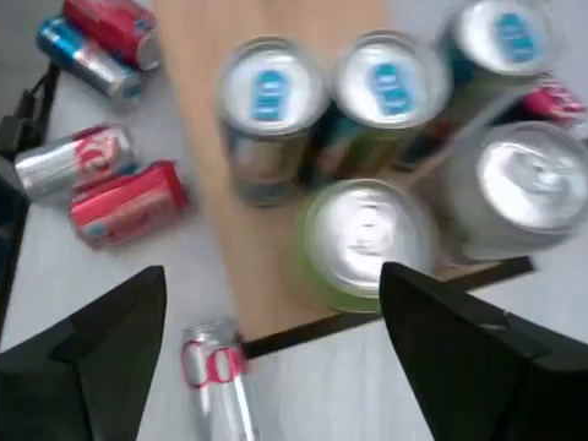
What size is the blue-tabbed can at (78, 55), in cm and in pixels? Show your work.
Physical span ≈ 14.3 cm
Opposite edges: (39, 26), (137, 99)
Span in pixels = √((137 - 39)² + (99 - 26)²) = 122 px
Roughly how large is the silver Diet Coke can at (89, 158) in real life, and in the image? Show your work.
Physical span ≈ 12.0 cm
Opposite edges: (22, 185), (131, 142)
Span in pixels = √((131 - 22)² + (185 - 142)²) = 117 px
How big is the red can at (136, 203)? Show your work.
Physical span ≈ 11.5 cm
Opposite edges: (76, 228), (182, 185)
Span in pixels = √((182 - 76)² + (228 - 185)²) = 114 px
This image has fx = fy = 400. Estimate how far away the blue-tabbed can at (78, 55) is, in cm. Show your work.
Distance = focal length · physical span / span in pixels = 400 · 14.3 / 122 = 46.9 cm
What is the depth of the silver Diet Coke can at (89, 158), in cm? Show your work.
Distance = focal length · physical span / span in pixels = 400 · 12.0 / 117 = 41.0 cm
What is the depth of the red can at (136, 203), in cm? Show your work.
Distance = focal length · physical span / span in pixels = 400 · 11.5 / 114 = 40.4 cm
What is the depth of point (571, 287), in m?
0.423
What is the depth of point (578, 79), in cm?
47.5
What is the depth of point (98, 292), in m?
0.444
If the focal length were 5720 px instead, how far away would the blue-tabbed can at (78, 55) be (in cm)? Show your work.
Distance = focal length · physical span / span in pixels = 5720 · 14.3 / 122 = 670.5 cm
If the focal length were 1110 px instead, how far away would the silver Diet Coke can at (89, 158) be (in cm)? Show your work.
Distance = focal length · physical span / span in pixels = 1110 · 12.0 / 117 = 113.8 cm
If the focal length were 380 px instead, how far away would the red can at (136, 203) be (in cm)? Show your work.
Distance = focal length · physical span / span in pixels = 380 · 11.5 / 114 = 38.3 cm
